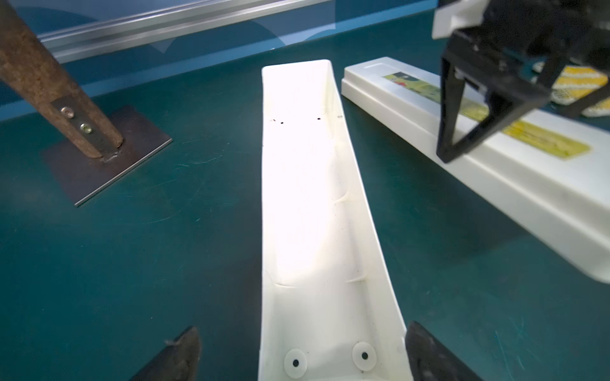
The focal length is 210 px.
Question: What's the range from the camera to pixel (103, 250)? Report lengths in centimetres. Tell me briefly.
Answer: 23.0 centimeters.

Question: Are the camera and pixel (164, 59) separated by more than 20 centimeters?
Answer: Yes

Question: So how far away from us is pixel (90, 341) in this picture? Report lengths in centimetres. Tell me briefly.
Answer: I'd estimate 18.6 centimeters.

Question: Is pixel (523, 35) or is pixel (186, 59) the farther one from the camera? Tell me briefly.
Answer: Pixel (186, 59) is deeper.

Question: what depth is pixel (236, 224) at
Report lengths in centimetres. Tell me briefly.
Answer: Estimated at 23.5 centimeters.

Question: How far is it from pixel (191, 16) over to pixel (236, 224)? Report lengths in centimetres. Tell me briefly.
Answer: It's about 36.4 centimeters.

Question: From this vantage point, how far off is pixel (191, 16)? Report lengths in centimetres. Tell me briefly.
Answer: It's 36.4 centimeters away.

